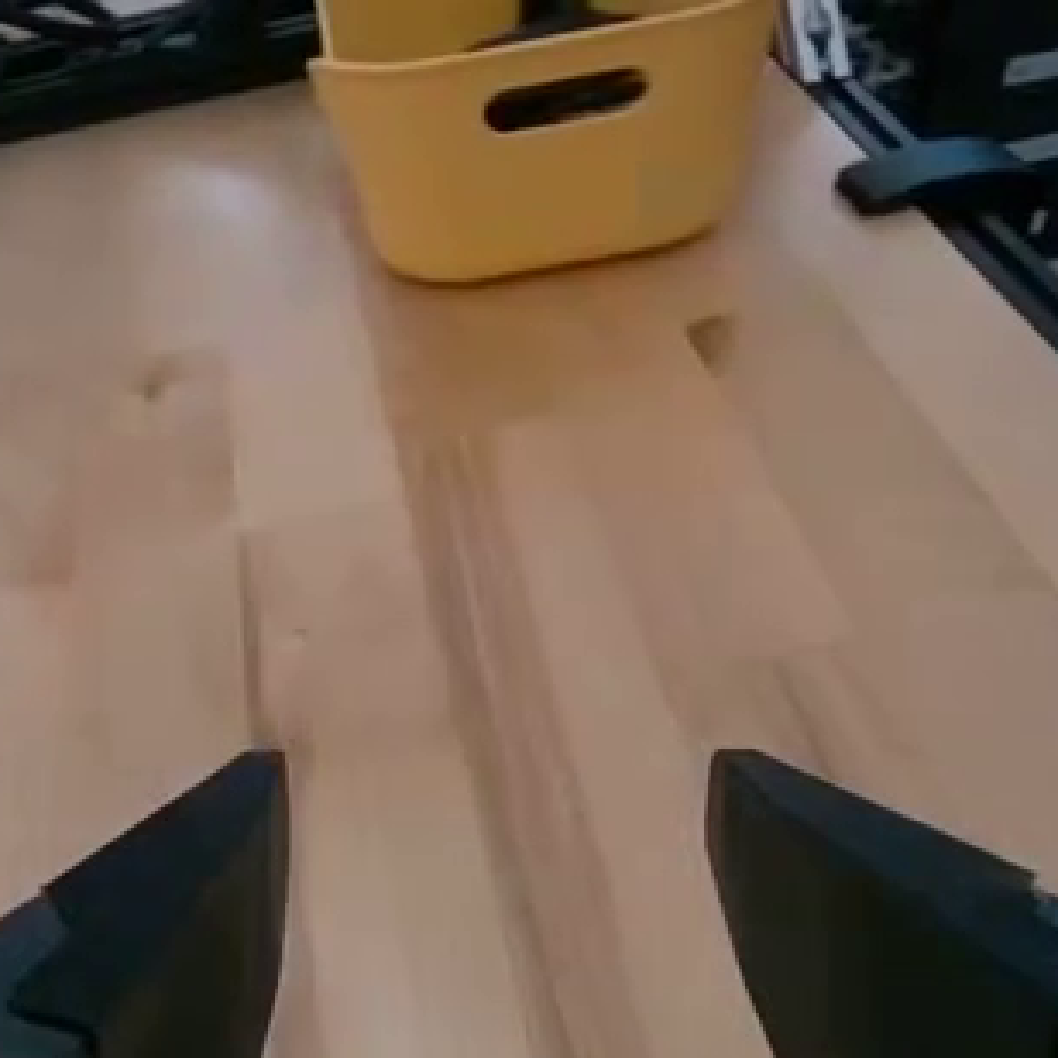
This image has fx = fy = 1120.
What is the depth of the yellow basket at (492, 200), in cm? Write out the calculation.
Physical size: about 12.6 cm
Opposite edges: (338, 139), (750, 139)
Size in the image = 750 - 338 = 412 px
Depth = focal length * physical size / size in the image = 1120 * 12.6 / 412 = 34.3 cm
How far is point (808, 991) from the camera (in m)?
0.087
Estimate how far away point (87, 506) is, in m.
0.325
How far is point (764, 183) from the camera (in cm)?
38.7
